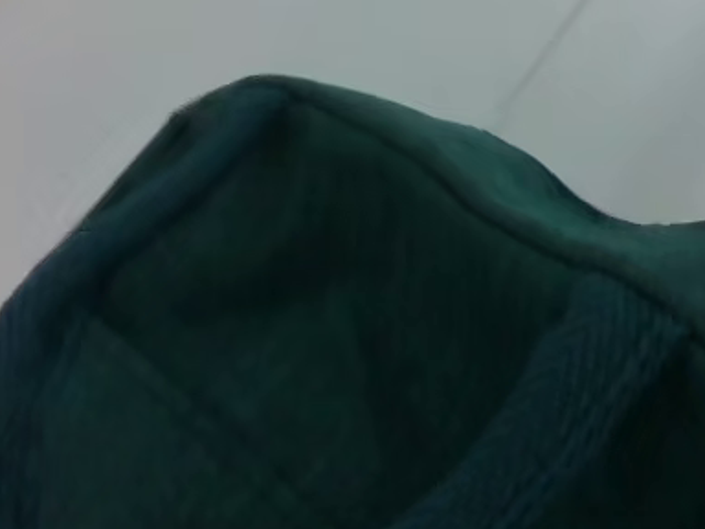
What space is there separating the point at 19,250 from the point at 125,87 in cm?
9.0

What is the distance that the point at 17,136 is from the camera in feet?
1.570

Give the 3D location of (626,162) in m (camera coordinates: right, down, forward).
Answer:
(0.219, -0.081, 0.881)

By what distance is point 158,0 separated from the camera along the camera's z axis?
1.579 ft

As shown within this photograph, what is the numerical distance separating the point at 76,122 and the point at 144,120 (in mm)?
35

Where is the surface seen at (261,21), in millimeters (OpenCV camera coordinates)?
(-43, -115, 526)

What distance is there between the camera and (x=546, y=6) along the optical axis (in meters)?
0.672

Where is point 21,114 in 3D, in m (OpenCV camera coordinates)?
(-0.137, -0.062, 0.473)

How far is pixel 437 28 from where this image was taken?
2.020 feet

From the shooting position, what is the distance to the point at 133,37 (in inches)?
19.08

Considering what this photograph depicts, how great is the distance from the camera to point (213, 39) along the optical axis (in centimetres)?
51.5

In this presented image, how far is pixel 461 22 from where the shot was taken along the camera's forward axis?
2.062 feet

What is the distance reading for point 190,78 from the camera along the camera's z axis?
520 mm

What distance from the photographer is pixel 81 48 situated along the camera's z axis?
47.1 centimetres
